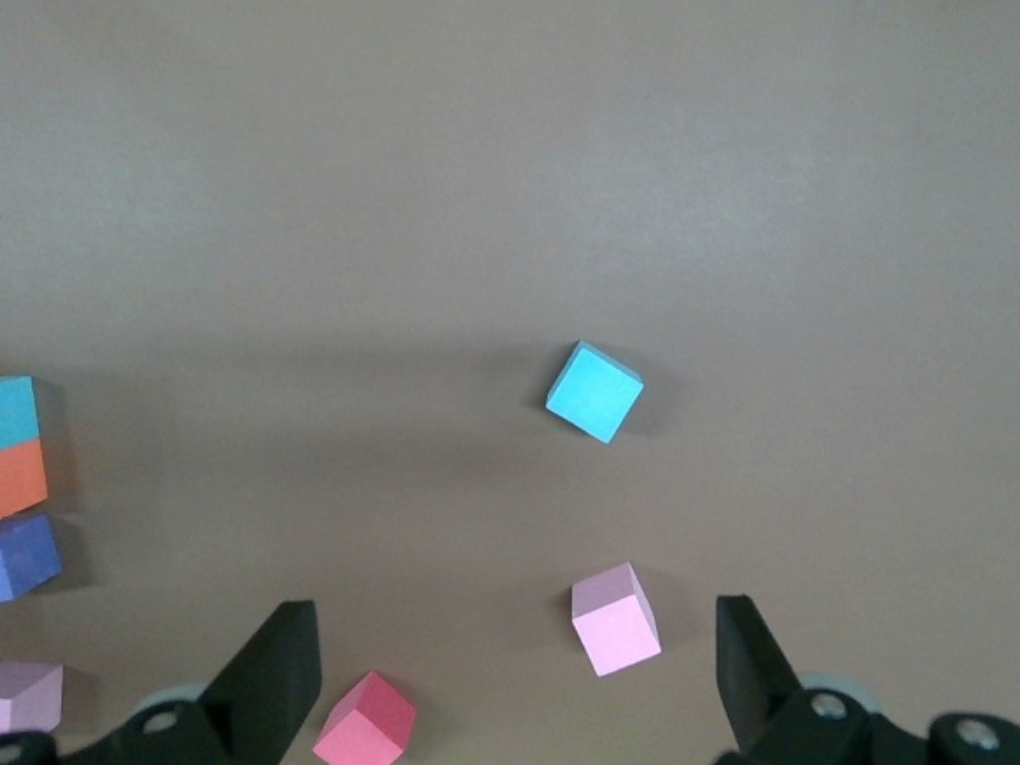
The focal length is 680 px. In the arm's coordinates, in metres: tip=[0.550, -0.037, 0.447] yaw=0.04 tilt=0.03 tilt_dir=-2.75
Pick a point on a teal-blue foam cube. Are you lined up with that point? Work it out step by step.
Teal-blue foam cube: pixel (597, 391)
Spot straight below the gripper: (562, 367)
Offset right in the image ≈ 0.029 m
Offset up in the image ≈ -0.017 m
Image right, in the arm's axes = (cos(yaw), sin(yaw)) = (cos(0.04), sin(0.04)) = (0.999, 0.040)
Image up, in the arm's axes = (-sin(yaw), cos(yaw)) = (-0.040, 0.999)
Move = offset right × image right + offset up × image up = 0.029 × (0.999, 0.040) + (-0.017) × (-0.040, 0.999) = (0.030, -0.016) m
New position = tip + move = (0.550, -0.037) + (0.030, -0.016) = (0.580, -0.053) m
Distance to move = √(0.030² + (-0.016)²) = 0.034 m
Lined up (within 0.02 m)? 0.034 ≥ 0.02, so no
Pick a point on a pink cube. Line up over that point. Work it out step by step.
Pink cube: pixel (613, 615)
Spot straight below the gripper: (562, 367)
Offset right in the image ≈ 0.043 m
Offset up in the image ≈ -0.211 m
Image right, in the arm's axes = (cos(yaw), sin(yaw)) = (cos(0.04), sin(0.04)) = (0.999, 0.040)
Image up, in the arm's axes = (-sin(yaw), cos(yaw)) = (-0.040, 0.999)
Move = offset right × image right + offset up × image up = 0.043 × (0.999, 0.040) + (-0.211) × (-0.040, 0.999) = (0.051, -0.209) m
New position = tip + move = (0.550, -0.037) + (0.051, -0.209) = (0.601, -0.246) m
Distance to move = √(0.051² + (-0.209)²) = 0.215 m
Already lined up (within 0.02 m)? 0.215 ≥ 0.02, so no
